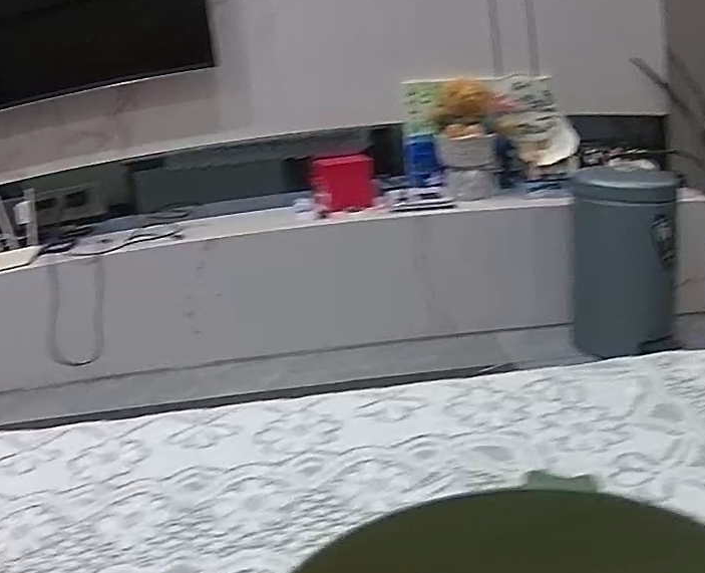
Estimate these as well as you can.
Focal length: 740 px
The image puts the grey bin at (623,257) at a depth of 1.57 metres.
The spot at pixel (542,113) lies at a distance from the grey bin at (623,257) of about 0.52 metres.
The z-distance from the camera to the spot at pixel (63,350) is 1.74 metres.
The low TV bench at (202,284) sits 1.74 metres from the camera.
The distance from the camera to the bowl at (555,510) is 0.29 metres.
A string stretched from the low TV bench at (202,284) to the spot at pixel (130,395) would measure 0.31 metres.
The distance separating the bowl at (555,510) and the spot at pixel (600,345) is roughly 1.46 metres.
